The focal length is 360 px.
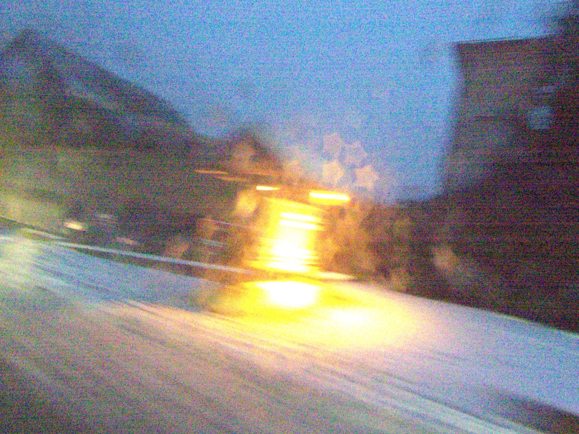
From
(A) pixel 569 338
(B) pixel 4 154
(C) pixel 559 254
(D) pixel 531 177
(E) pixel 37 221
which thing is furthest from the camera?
(B) pixel 4 154

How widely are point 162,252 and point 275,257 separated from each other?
5.36 metres

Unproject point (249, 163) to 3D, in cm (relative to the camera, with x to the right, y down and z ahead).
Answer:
(-64, -82, 593)

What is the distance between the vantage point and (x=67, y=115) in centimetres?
1757

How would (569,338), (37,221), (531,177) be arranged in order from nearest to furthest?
(569,338), (531,177), (37,221)

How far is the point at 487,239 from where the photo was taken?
778cm

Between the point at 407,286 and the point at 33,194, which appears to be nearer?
the point at 407,286

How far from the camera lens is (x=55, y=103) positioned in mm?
18106

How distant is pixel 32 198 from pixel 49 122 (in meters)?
3.93

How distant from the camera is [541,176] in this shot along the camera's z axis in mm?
8975

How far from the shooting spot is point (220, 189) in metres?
13.1

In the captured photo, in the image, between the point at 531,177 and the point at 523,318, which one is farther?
the point at 531,177

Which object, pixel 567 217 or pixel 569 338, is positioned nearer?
pixel 569 338

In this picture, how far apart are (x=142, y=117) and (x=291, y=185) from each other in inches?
422

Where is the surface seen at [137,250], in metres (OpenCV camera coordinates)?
(-4.62, 0.98, 11.50)

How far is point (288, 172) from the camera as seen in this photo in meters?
4.94

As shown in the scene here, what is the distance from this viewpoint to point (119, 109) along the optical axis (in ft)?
48.3

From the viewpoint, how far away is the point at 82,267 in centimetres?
736

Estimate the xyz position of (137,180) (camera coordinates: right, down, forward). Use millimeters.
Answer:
(-6031, -1387, 15093)

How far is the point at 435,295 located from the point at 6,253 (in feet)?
31.9

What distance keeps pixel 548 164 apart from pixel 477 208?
2615mm

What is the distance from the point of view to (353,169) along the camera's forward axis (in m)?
6.40

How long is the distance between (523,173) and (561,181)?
0.93 meters
